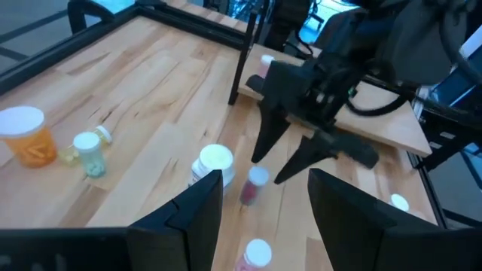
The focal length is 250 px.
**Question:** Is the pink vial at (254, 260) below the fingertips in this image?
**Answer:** Yes

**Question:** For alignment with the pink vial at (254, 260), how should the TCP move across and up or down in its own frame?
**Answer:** Right 0.1 centimetres, down 13.7 centimetres

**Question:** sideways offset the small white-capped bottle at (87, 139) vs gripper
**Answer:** Left 19.0 centimetres

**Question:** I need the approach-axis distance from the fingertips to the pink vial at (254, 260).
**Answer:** 8.5 centimetres

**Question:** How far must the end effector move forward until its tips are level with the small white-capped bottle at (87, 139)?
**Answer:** 16.4 centimetres

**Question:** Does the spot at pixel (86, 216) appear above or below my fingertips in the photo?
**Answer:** Below

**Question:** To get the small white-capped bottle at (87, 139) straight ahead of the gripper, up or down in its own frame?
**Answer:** Down

